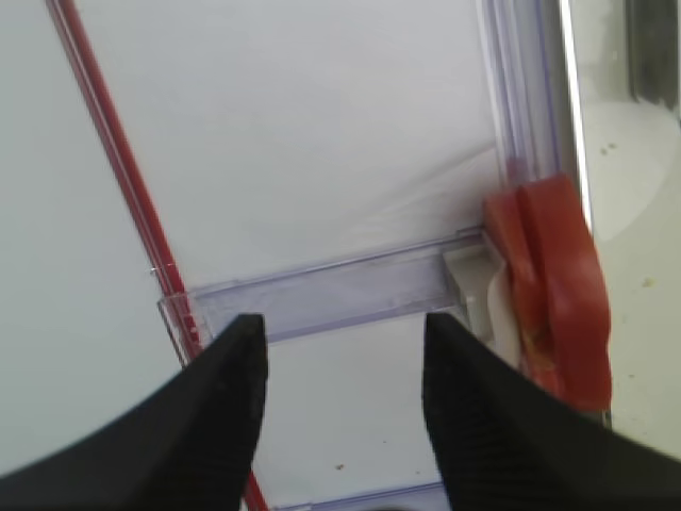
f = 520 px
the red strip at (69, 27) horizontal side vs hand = left
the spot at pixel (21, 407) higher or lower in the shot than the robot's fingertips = lower
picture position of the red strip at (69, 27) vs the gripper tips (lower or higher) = higher
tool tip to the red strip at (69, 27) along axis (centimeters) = 12
